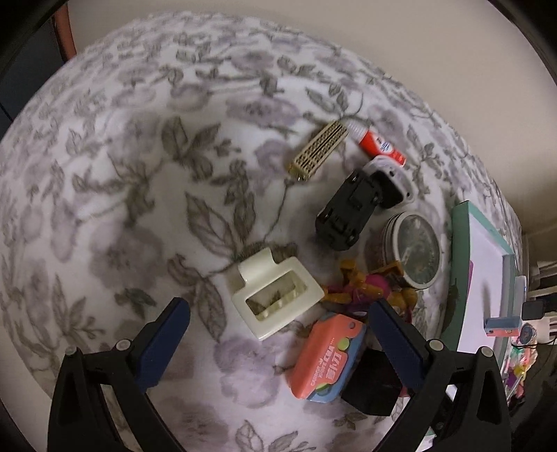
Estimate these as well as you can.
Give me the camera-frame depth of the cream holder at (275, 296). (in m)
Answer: 0.15
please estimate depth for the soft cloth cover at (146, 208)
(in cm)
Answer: 15
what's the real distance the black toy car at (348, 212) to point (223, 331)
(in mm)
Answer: 126
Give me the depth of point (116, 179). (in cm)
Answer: 14
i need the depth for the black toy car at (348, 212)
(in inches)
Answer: 6
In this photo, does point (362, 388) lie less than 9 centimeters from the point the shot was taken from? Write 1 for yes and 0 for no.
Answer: 0
